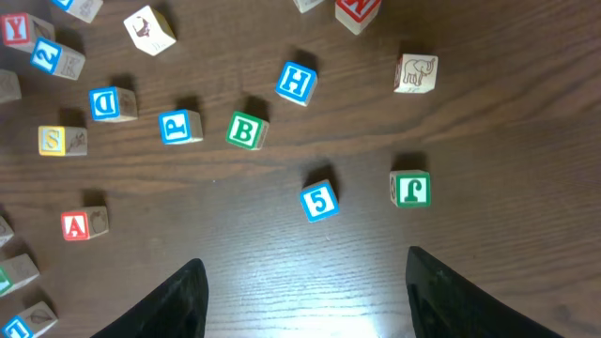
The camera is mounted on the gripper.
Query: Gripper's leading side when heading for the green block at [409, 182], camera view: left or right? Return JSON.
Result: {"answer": "right"}
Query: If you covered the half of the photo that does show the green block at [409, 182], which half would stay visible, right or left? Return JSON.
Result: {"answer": "left"}
